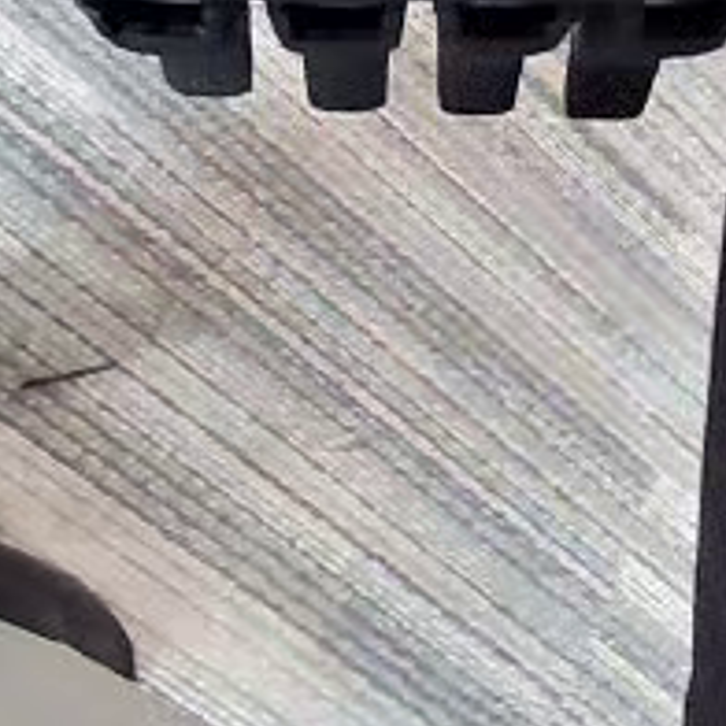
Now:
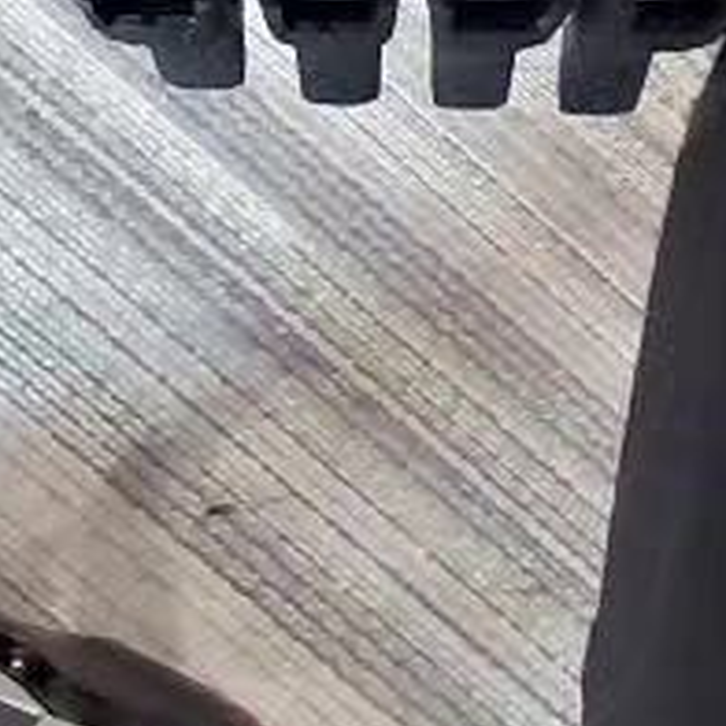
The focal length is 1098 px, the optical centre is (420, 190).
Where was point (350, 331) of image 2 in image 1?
[165, 203]
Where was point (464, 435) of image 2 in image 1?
[283, 302]
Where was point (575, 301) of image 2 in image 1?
[390, 171]
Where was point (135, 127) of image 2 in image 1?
out of view
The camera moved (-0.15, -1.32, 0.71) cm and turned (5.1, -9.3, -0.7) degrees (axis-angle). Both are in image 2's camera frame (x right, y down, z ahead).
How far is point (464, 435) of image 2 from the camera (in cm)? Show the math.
Match in image 1: (283, 302)
Lens distortion: small
Without the rotation = (283, 302) rotated by (-5.1, 9.3, 0.7) degrees = (459, 400)
Shift in y = 400 - 435 = -35 px
Pixels from centre = 400 - 190 = 210 px
Depth = (focal length * move down - pixels from centre * move ahead) / shift = (1098 * (-1.32) - 210 * 0.71) / (-35) = (-1449.36 - 149.1) / (-35) = -1598.46 / (-35) = 45.7 cm
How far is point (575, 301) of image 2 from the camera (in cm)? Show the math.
Match in image 1: (390, 171)
Lens distortion: small
Without the rotation = (390, 171) rotated by (-5.1, 9.3, 0.7) degrees = (569, 270)
Shift in y = 270 - 301 = -31 px
Pixels from centre = 270 - 190 = 80 px
Depth = (focal length * move down - pixels from centre * move ahead) / shift = (1098 * (-1.32) - 80 * 0.71) / (-31) = (-1449.36 - 56.8) / (-31) = -1506.16 / (-31) = 48.6 cm
